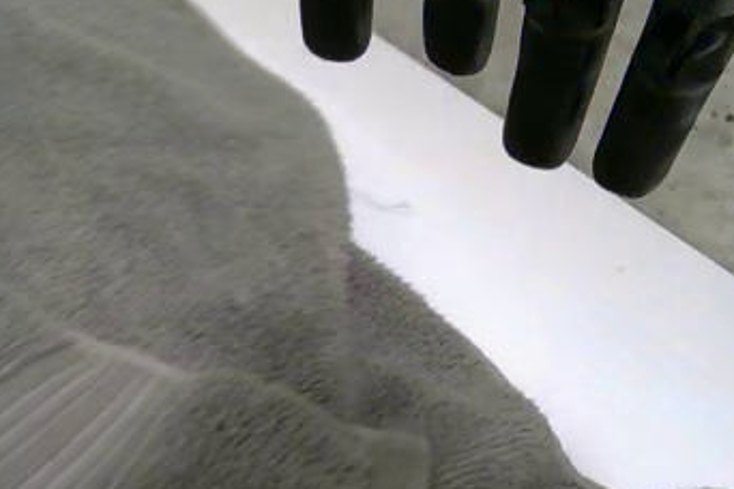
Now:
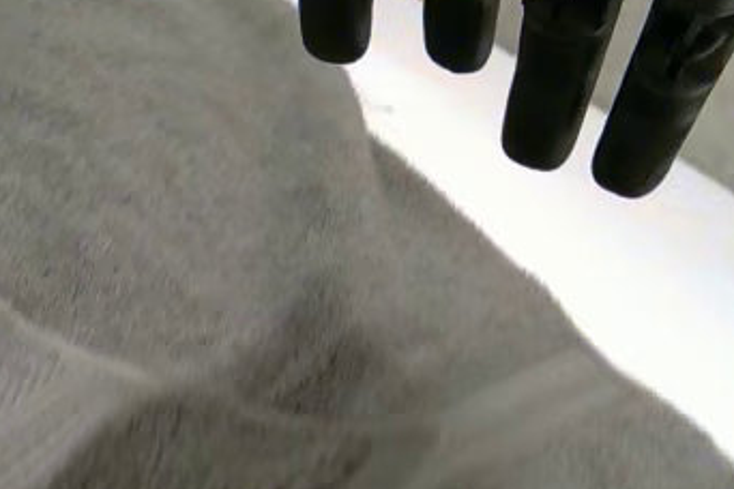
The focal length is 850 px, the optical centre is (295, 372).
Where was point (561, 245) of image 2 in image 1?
[559, 363]
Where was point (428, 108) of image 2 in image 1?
[421, 194]
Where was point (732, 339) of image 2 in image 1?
out of view
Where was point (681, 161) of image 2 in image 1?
[718, 265]
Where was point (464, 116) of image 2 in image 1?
[463, 205]
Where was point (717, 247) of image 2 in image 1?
out of view
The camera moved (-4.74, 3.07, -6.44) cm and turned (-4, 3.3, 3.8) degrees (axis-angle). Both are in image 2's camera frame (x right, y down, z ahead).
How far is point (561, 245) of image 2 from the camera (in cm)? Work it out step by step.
Match in image 1: (559, 363)
Lens distortion: small
Without the rotation = (559, 363) rotated by (4, -3.3, -3.8) degrees = (504, 288)
Parallax in x = 504 - 561 = -57 px
Pixels from centre = 504 - 295 = 209 px
Depth = (focal length · move right - pixels from centre · move ahead) / parallax = (850 · (-4.74) - 209 · (-6.44)) / (-57) = (-4029 - (-1345.96)) / (-57) = -2683.04 / (-57) = 47.1 cm
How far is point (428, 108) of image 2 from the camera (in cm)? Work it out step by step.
Match in image 1: (421, 194)
Lens distortion: small
Without the rotation = (421, 194) rotated by (4, -3.3, -3.8) degrees = (359, 126)
Parallax in x = 359 - 428 = -69 px
Pixels from centre = 359 - 295 = 64 px
Depth = (focal length · move right - pixels from centre · move ahead) / parallax = (850 · (-4.74) - 64 · (-6.44)) / (-69) = (-4029 - (-412.16)) / (-69) = -3616.84 / (-69) = 52.4 cm
